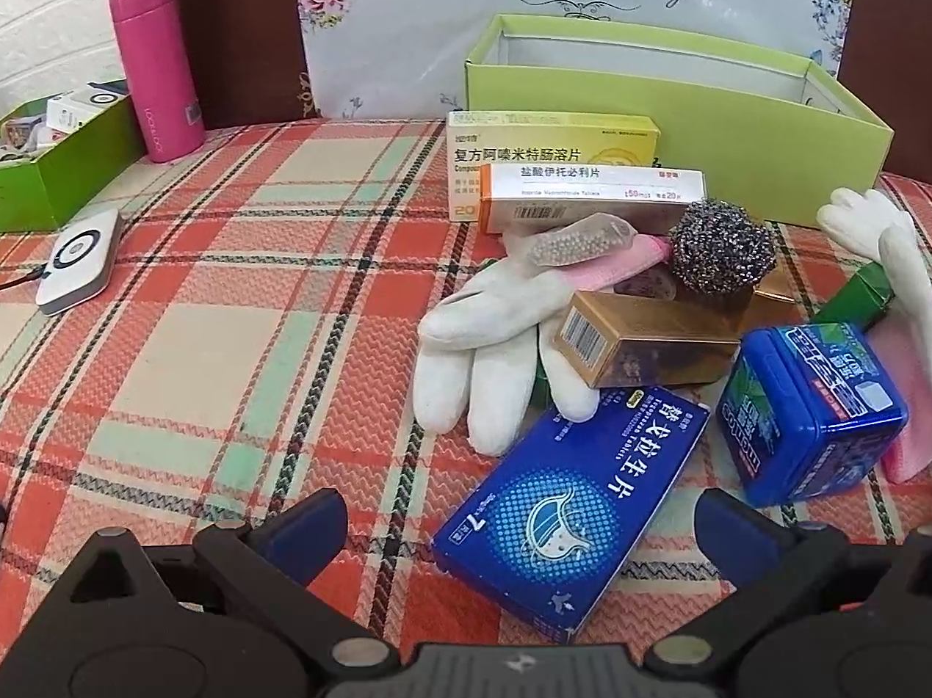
I'm about to grab the blue medicine box at pixel (549, 528). How wide is it?
[A] 2.2 inches
[B] 4.1 inches
[C] 0.6 inches
[D] 1.2 inches
[A]
Tell me the distance from the camera to the blue medicine box at pixel (549, 528).
[A] 11.4 inches
[B] 7.0 inches
[B]
Seen from the camera, which is farther off, the green box at pixel (774, 133) or the white glove at pixel (484, 338)?
[A] the white glove
[B] the green box
[B]
